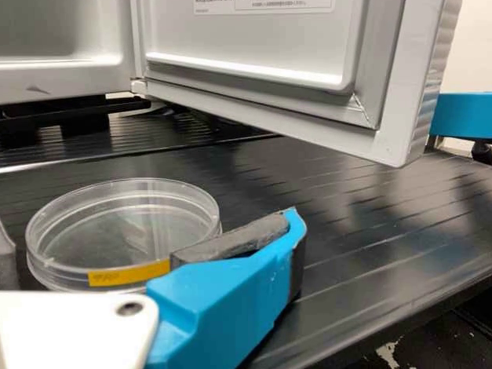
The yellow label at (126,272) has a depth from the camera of 6 in.
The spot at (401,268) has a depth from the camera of 8 in.
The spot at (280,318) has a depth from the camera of 6 in.
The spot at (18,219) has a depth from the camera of 9 in.
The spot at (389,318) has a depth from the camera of 6 in.
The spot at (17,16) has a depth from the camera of 22 in.
